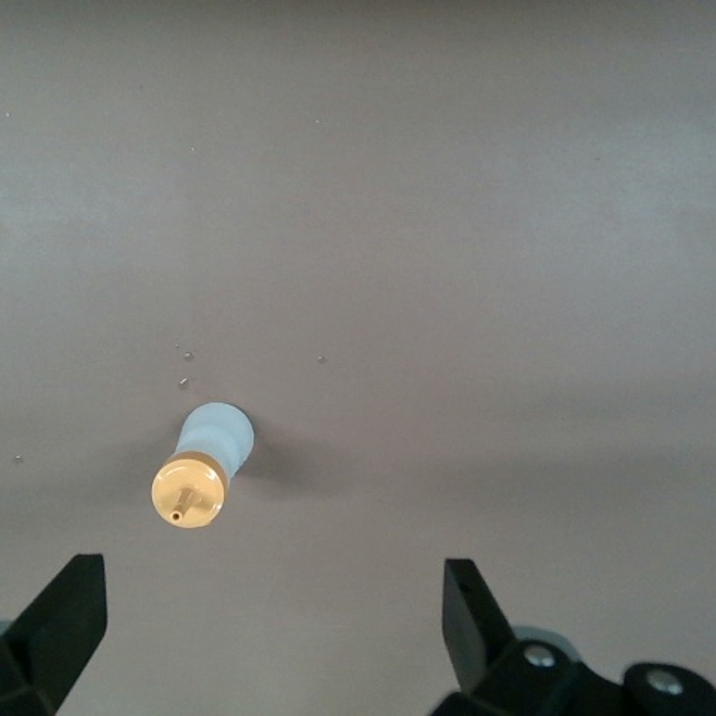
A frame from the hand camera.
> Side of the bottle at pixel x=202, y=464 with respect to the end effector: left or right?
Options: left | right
left
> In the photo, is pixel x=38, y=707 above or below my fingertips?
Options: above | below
below
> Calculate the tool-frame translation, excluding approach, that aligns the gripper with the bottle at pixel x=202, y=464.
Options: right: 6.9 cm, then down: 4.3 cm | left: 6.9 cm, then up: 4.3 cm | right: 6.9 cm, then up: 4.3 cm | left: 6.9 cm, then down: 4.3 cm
left: 6.9 cm, then down: 4.3 cm
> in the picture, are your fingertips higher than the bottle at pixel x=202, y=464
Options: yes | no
no
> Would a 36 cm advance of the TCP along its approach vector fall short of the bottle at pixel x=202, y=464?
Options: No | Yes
No
